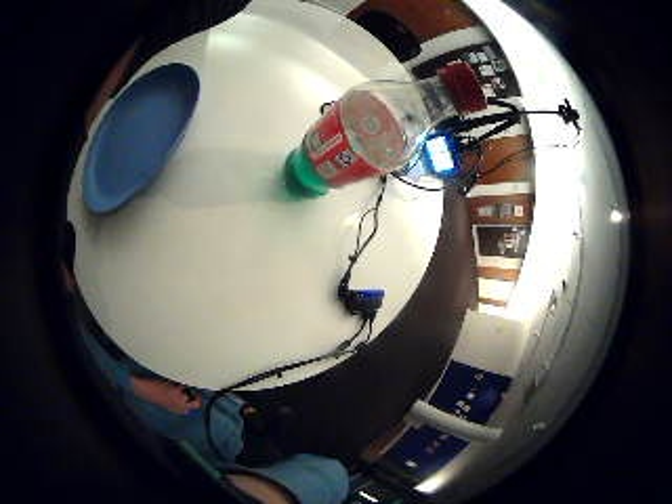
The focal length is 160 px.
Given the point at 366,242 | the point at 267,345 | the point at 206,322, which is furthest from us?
the point at 366,242

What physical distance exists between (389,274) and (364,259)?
0.299 feet

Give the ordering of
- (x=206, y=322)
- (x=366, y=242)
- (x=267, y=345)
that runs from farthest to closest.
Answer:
(x=366, y=242) → (x=267, y=345) → (x=206, y=322)

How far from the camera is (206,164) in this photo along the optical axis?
0.141 meters

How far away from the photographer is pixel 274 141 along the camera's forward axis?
0.622 ft

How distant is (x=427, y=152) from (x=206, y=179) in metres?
0.541

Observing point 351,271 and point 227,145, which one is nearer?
point 227,145

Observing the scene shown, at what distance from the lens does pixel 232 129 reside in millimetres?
153

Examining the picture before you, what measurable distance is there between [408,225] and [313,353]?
0.356 metres

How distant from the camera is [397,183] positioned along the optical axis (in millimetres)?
358

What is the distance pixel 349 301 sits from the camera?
26.5cm

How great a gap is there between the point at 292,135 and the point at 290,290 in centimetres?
23.1

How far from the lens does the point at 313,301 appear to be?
23.7 centimetres

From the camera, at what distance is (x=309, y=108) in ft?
0.708

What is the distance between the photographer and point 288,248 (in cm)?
21.2

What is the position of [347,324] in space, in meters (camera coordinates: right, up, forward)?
(0.012, -0.155, 0.280)

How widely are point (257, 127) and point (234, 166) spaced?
0.230 feet

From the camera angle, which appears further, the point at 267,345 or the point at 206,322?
the point at 267,345

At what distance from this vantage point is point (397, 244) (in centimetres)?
36.1

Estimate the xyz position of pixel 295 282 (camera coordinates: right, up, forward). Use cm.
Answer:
(-6.6, -5.7, 21.8)

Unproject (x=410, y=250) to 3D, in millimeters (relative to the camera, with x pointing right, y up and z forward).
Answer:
(182, -22, 396)

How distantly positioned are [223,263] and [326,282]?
152mm
